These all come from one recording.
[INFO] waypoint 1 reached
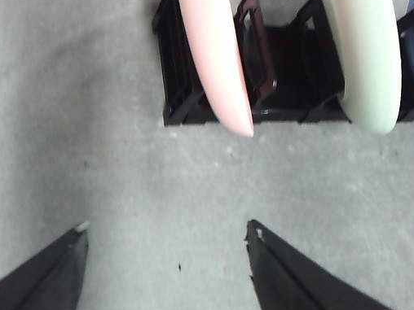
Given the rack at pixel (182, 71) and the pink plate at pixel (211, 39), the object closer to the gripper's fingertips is the pink plate.
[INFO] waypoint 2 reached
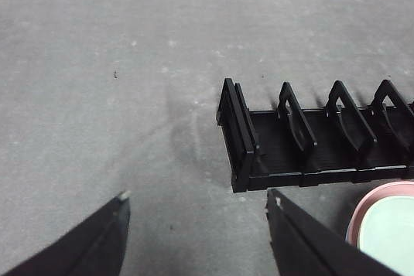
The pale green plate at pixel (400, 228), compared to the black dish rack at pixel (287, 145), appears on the right side in the image.
